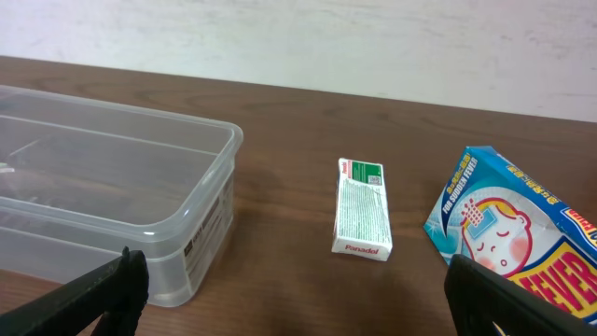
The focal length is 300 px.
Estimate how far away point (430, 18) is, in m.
0.489
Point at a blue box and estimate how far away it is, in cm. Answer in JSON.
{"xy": [518, 229], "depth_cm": 21.0}
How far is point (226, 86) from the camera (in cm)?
56.9
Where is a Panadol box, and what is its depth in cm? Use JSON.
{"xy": [363, 207], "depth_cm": 29.5}
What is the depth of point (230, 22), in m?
0.525
